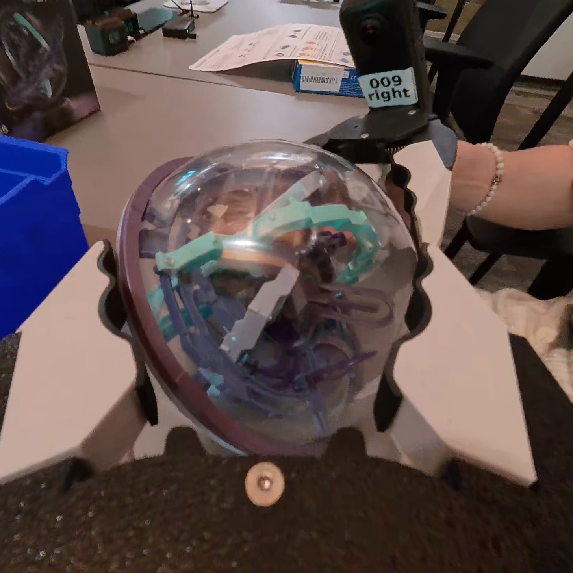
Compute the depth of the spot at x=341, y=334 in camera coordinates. about 130 millimeters
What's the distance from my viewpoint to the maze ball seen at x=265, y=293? about 116 millimeters
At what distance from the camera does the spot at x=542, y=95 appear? about 3055 millimeters
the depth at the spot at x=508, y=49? about 850 millimeters
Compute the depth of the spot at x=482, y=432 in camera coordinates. about 66 millimeters
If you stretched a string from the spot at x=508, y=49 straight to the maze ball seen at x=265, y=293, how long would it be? about 1144 millimeters
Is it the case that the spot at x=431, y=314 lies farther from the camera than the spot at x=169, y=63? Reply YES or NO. NO
